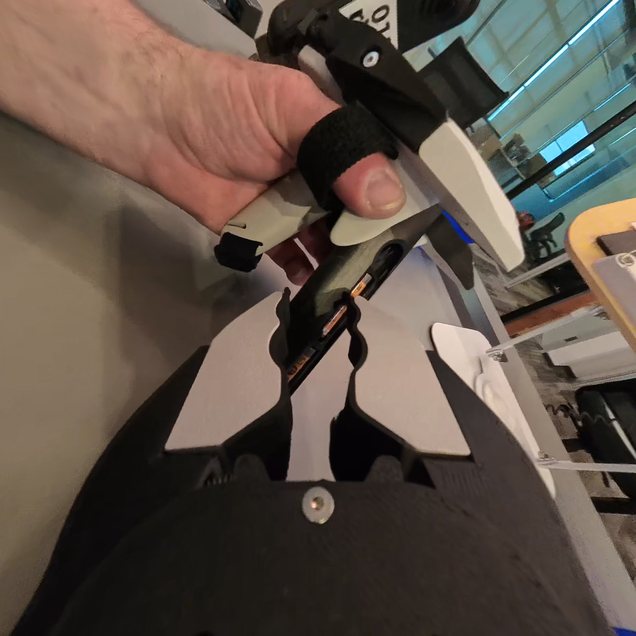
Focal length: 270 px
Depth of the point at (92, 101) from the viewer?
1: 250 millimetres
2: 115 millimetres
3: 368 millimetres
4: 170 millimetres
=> 2
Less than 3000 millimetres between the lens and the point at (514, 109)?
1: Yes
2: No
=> 2
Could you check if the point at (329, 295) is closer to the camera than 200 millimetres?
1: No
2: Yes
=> 2
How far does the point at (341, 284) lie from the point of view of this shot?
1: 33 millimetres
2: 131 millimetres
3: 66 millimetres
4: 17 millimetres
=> 2
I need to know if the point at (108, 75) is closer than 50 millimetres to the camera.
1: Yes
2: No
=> 2
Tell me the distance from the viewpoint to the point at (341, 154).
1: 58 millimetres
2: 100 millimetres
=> 2
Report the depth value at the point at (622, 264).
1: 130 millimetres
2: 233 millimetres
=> 2
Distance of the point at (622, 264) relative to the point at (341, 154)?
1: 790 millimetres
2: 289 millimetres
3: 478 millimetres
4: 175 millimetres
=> 2
